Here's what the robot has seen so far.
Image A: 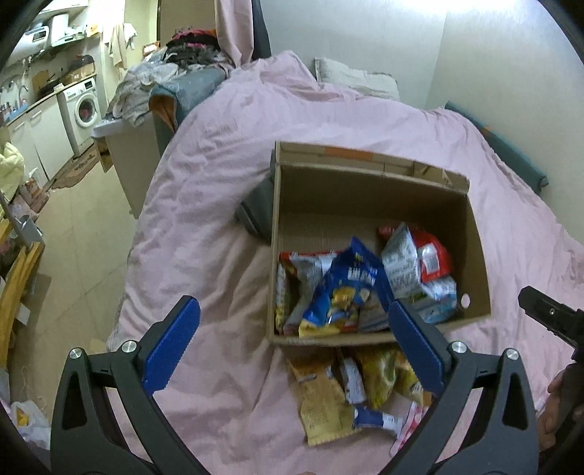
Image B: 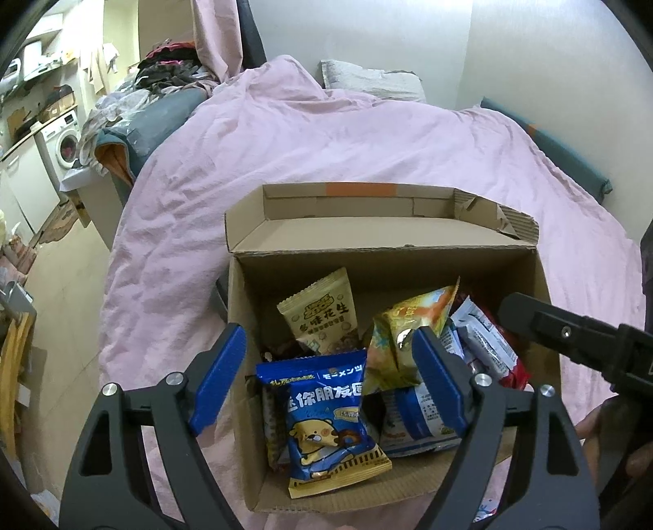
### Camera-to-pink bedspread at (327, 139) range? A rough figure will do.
about 26 inches

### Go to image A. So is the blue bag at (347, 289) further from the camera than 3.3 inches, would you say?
yes

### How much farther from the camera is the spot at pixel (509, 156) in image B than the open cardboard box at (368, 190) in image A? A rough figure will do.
16 inches

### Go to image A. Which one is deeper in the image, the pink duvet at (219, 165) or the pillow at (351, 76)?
the pillow

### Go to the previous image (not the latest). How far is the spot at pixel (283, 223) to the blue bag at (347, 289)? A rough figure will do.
about 6 inches

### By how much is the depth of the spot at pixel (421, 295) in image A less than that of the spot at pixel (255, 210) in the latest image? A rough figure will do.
2 inches

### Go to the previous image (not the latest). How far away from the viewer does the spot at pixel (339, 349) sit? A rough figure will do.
about 9 inches

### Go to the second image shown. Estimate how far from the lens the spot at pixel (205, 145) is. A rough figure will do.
about 15 inches

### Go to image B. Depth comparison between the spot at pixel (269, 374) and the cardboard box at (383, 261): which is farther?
the cardboard box at (383, 261)

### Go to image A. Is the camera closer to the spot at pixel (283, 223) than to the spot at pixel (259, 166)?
yes

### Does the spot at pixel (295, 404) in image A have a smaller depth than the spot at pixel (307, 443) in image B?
no

